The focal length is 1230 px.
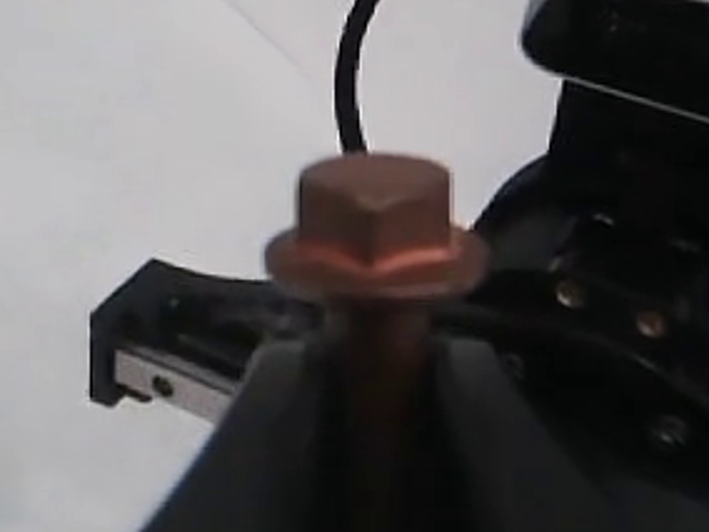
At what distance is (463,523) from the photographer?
9.2 centimetres

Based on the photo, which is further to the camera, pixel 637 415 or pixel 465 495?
pixel 637 415

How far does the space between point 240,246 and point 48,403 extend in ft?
0.589

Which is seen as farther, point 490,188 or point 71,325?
point 490,188

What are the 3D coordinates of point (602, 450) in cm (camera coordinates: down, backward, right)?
(2.4, -17.0, 3.3)

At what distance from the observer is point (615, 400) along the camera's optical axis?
17.2 centimetres

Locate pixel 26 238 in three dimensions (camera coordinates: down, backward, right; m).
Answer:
(-0.012, -0.506, -0.134)

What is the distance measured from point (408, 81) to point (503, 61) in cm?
6.4

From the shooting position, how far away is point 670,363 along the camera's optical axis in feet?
0.565

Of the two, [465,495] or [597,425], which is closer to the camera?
[465,495]

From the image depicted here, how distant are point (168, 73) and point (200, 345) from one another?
1.650 feet

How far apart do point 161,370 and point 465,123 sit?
1.951 feet

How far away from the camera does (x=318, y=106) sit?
31.23 inches

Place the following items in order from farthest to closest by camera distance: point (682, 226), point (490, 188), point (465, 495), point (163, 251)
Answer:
point (490, 188)
point (163, 251)
point (682, 226)
point (465, 495)

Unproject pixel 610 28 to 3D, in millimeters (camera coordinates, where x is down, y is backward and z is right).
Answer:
(-33, -170, 36)

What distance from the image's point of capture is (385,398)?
106 mm

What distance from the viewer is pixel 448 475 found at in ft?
0.321

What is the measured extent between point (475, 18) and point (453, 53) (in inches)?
1.08

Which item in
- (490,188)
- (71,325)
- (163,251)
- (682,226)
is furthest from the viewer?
(490,188)

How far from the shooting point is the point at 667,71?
0.568ft

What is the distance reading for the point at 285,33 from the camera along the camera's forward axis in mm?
803

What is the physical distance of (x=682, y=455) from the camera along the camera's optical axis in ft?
0.560
